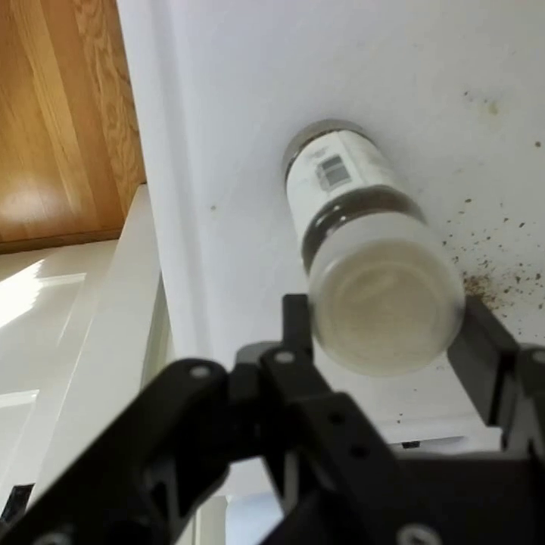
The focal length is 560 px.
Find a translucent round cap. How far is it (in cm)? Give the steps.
Pixel: (384, 281)
Edges: (378, 213), (395, 374)
Size in pixels = √((395 - 378)² + (374 - 213)²) = 162 px
Physical size ≈ 4.8 cm
Depth = focal length · physical size / size in pixels = 560 · 4.8 / 162 = 16.6 cm
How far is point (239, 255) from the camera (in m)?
0.281
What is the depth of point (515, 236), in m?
0.290
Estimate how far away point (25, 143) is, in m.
1.208
